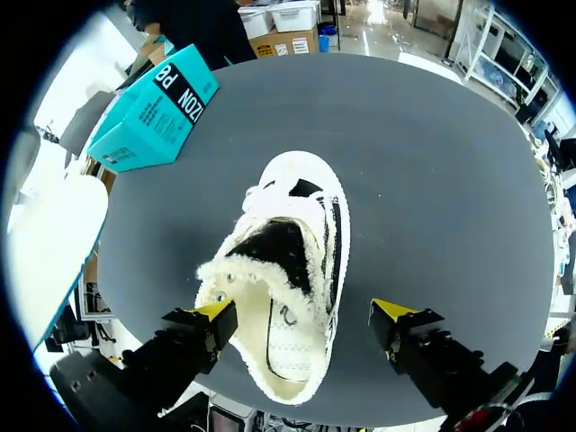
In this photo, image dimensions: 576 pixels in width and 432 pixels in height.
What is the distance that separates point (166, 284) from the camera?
0.233 m

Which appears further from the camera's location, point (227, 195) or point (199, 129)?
point (199, 129)

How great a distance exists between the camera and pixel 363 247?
19.8 cm

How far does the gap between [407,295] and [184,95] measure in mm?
478

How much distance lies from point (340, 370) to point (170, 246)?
29.3 cm

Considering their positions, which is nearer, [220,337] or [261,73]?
[220,337]

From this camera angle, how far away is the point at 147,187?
0.955ft

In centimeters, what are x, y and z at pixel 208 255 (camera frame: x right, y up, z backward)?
(-12.2, -3.4, -22.8)

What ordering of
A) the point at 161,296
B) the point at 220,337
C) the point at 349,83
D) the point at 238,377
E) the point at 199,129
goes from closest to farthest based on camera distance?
the point at 220,337
the point at 238,377
the point at 161,296
the point at 349,83
the point at 199,129

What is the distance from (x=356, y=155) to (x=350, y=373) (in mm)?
269

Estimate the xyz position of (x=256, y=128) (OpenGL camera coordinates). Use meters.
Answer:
(-0.070, 0.160, -0.264)

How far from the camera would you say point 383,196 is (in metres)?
0.206

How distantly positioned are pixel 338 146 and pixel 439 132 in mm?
178

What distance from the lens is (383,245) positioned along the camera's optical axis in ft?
0.636

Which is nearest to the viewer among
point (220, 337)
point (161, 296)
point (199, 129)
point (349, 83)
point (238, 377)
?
point (220, 337)

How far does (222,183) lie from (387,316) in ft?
0.831

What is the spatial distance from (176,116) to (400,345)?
42.3cm

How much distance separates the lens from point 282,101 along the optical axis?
0.271 m

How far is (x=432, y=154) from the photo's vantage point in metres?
0.206

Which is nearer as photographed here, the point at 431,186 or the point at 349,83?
the point at 431,186

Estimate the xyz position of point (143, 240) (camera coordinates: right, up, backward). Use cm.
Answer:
(-29.1, -2.1, -26.2)

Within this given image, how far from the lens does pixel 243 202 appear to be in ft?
0.767

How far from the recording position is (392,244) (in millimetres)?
192
